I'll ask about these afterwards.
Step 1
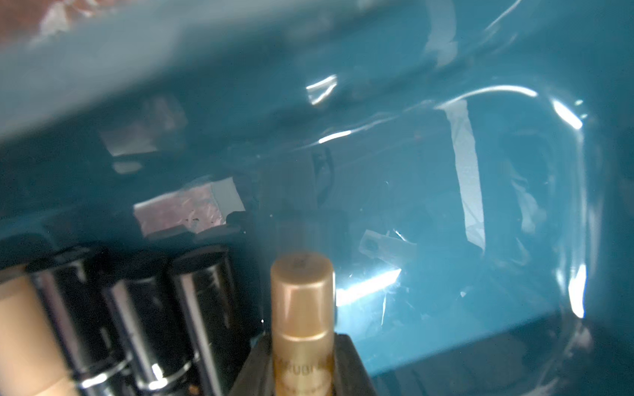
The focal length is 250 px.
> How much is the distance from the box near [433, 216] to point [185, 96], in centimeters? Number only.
9.3
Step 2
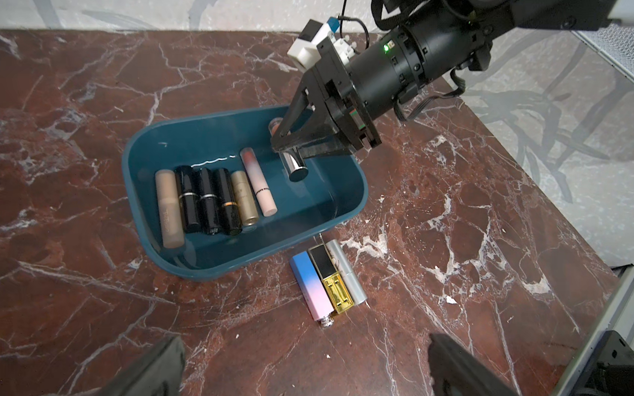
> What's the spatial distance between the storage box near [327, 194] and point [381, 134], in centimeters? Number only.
18.8
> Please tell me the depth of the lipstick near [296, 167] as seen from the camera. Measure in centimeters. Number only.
27.4
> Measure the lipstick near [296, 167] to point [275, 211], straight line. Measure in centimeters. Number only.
7.0
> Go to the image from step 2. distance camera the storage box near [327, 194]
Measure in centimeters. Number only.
36.7
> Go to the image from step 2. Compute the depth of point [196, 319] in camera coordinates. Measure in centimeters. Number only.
24.0
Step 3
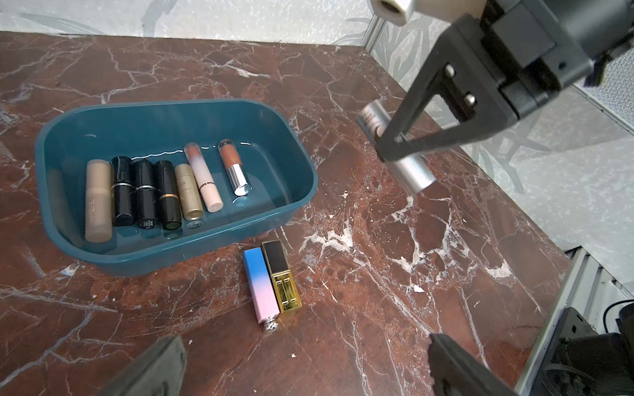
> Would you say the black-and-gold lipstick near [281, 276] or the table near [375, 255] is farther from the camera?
table
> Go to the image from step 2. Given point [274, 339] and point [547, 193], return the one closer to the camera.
point [274, 339]
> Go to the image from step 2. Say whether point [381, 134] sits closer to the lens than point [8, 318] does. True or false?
False.
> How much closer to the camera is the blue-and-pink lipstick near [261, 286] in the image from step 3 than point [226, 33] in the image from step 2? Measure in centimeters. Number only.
21.8
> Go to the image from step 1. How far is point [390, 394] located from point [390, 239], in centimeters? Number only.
7.1
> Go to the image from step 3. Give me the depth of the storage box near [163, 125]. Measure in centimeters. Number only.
28.6
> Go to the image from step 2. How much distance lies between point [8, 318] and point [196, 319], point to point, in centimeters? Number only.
14.8
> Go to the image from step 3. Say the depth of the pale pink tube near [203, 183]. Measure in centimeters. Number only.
29.0
